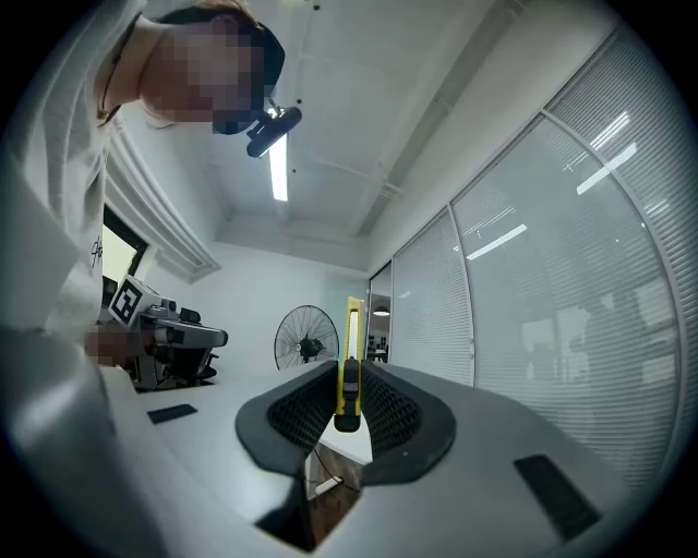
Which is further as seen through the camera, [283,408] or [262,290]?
[262,290]

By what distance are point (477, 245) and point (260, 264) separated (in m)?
3.060

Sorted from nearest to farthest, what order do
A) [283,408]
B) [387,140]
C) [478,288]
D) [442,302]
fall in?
[283,408] → [478,288] → [442,302] → [387,140]

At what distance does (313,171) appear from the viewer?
2.302 metres

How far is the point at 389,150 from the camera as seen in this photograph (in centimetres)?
185.4

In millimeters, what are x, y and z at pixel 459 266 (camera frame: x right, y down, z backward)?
(865, -96, -1186)

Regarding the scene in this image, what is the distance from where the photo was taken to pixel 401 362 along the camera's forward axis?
161.8cm

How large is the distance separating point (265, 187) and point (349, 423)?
333.3cm

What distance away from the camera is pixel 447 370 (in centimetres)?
105.1

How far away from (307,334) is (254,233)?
2.479 m

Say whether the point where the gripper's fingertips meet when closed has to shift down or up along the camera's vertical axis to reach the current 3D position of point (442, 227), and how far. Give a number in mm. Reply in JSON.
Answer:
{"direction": "up", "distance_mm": 561}

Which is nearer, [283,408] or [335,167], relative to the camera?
[283,408]

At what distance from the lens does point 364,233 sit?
12.171 ft

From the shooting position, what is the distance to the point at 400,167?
225.3 cm

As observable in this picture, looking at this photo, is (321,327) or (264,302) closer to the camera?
(321,327)

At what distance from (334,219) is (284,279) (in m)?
1.616

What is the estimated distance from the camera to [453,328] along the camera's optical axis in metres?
1.119

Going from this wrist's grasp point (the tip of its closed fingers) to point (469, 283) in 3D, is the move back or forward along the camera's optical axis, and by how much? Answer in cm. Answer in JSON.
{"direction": "forward", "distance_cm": 95.1}

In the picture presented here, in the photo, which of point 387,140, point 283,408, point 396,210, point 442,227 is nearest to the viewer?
point 283,408

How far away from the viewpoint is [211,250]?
2.483 meters

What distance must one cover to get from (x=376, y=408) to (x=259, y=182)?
10.862 ft

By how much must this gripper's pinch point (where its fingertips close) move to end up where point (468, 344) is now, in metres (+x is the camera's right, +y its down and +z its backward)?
(0.803, 0.404, -0.839)

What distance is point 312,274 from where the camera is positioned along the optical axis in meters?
2.922

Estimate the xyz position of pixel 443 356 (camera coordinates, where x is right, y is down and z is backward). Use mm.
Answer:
(719, 623, -1131)

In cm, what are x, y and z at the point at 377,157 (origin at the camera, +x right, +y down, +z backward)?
(37.5, -178.1, -208.3)

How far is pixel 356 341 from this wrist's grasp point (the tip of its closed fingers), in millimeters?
15

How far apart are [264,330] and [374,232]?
2.782m
